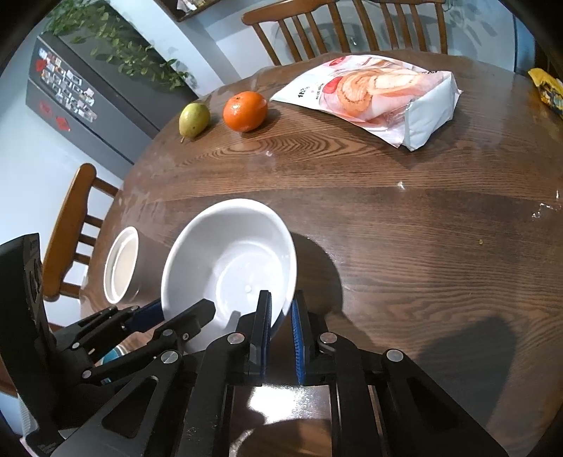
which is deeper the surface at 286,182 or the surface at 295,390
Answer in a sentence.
Comparing the surface at 286,182 with the surface at 295,390, the object at greater depth is the surface at 286,182.
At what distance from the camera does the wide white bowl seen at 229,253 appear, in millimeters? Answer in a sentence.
The estimated depth of the wide white bowl seen at 229,253 from the camera is 189 mm.
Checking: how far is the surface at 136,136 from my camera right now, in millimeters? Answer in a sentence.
The distance from the camera to the surface at 136,136 is 925 mm.
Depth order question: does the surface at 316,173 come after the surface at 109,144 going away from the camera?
No.
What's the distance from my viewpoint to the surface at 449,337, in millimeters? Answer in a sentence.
Relative to the camera, the surface at 449,337 sits at a depth of 102 mm.
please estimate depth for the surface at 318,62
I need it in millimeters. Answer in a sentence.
The distance between the lens and the surface at 318,62 is 292 mm.
